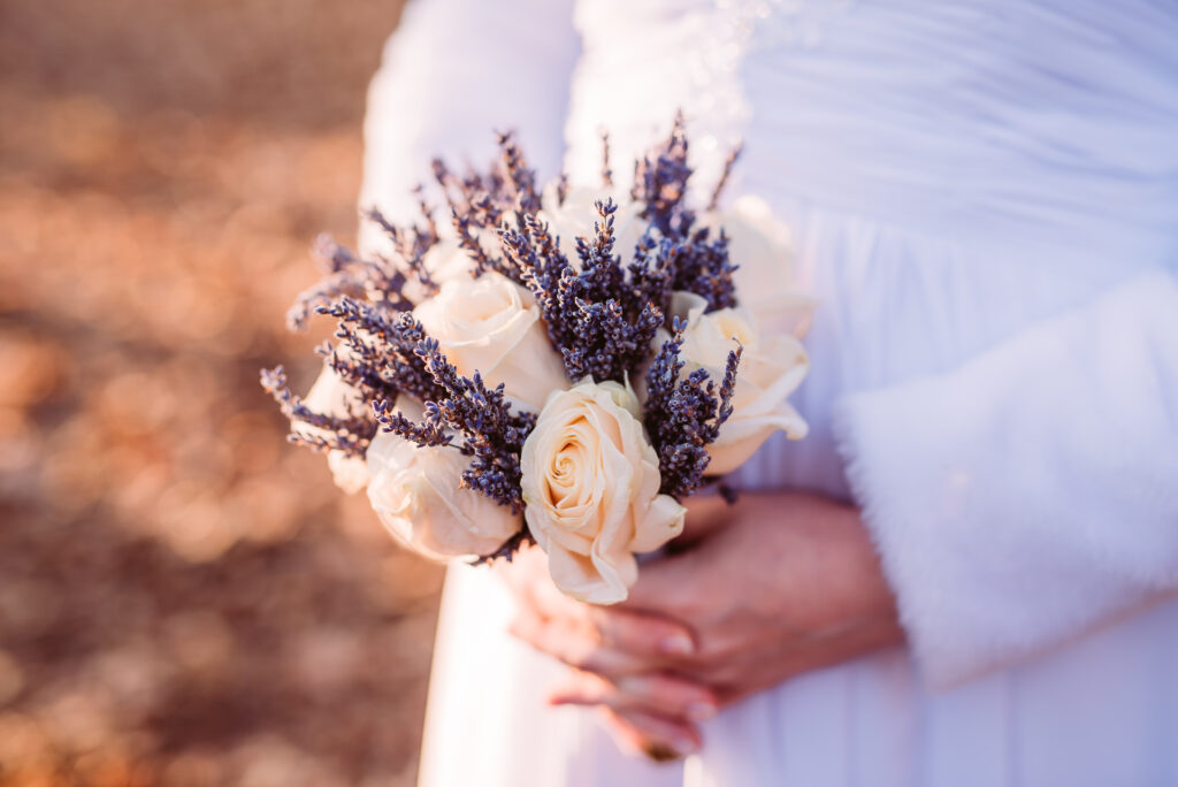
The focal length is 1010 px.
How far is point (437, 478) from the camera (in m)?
0.383
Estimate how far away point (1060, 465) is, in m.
0.475
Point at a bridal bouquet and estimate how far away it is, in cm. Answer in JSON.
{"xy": [549, 364], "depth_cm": 40.7}
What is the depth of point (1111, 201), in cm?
53.2
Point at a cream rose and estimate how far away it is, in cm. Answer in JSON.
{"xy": [594, 491], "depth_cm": 36.7}
